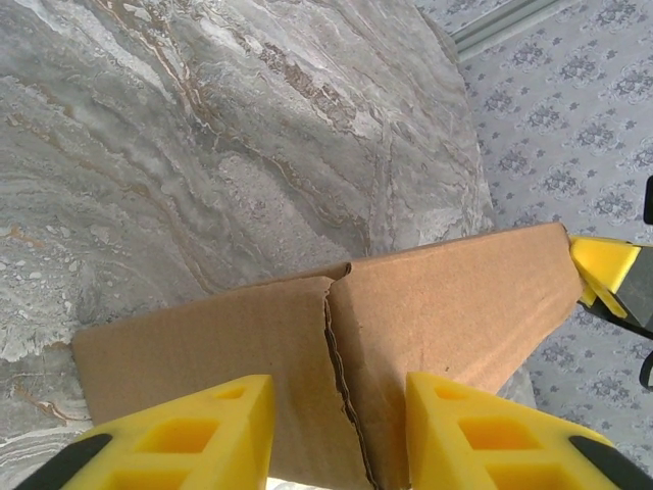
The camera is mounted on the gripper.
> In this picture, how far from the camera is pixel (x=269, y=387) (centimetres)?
8.8 centimetres from the camera.
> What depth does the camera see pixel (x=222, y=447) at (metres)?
Depth: 0.061 metres.
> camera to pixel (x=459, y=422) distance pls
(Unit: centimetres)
Around 6.8 centimetres.
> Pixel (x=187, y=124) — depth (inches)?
Close to 10.0 inches.
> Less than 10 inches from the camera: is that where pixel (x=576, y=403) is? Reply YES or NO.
NO
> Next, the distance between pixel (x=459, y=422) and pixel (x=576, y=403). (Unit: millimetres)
Best guess: 759 millimetres.
